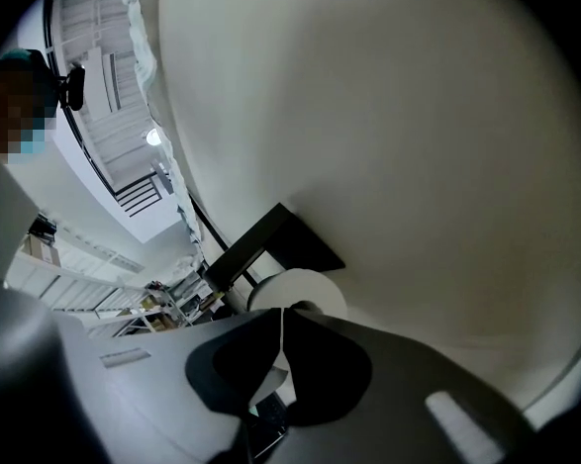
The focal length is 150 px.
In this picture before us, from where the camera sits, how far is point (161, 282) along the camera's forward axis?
7.910ft

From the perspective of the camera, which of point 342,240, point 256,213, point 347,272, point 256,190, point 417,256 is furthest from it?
point 256,213

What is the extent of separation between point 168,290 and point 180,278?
412mm

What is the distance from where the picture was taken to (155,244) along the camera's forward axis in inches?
80.97

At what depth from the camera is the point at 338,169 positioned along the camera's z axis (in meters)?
0.091

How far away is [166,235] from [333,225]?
296.1 cm

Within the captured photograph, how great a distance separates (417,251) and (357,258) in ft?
0.175

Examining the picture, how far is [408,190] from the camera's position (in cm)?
6.8

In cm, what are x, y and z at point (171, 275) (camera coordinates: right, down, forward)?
(-246.1, 90.3, 253.4)

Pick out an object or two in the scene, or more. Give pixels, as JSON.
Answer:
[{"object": "toilet paper roll", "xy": [298, 289]}]

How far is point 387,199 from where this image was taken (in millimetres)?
80

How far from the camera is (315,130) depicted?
0.083 m

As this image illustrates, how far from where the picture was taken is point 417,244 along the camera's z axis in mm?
80

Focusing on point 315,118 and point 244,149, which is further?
point 244,149

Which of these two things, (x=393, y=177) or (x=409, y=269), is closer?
(x=393, y=177)

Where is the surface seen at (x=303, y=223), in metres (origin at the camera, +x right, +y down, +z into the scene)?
(0.013, -0.009, 0.155)

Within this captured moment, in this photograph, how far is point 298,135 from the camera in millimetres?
93

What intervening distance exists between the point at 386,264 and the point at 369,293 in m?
0.057
